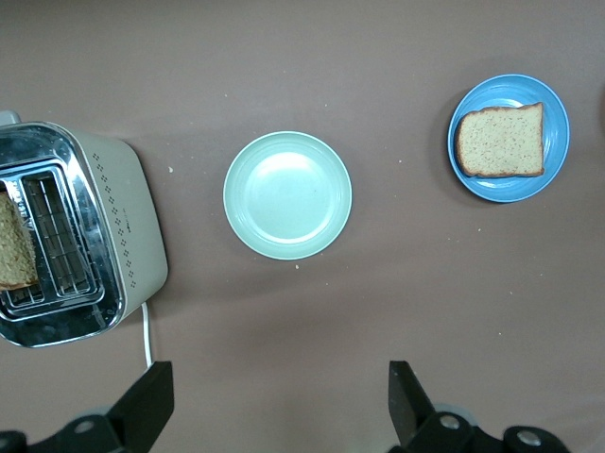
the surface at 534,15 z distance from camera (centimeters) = 57.2
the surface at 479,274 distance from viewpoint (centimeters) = 62.3
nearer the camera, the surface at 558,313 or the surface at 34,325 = surface at 34,325
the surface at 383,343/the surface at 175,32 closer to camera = surface at 175,32
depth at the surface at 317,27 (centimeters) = 55.7
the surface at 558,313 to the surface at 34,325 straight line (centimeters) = 78.9
